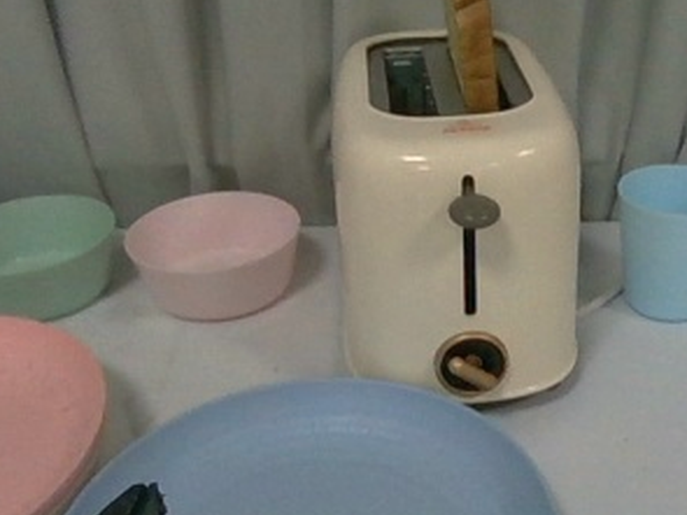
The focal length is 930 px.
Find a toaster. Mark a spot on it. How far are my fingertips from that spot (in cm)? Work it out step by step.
Where the fingertips would meet: at (500, 490), depth: about 10.0 cm
Toaster: at (459, 206), depth: about 44.1 cm
Forward = object depth - fingertip depth = 44.1 - 10.0 = 34.1 cm
Right of the fingertips: about 0.7 cm
Down from the fingertips: about -5.8 cm
Straight-line distance = sqrt(forward^2 + right^2 + down^2) = sqrt(34.1^2 + 0.7^2 + (-5.8)^2) = 34.6 cm
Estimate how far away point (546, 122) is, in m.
0.473
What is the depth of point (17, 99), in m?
0.651
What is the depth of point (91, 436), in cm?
46.3
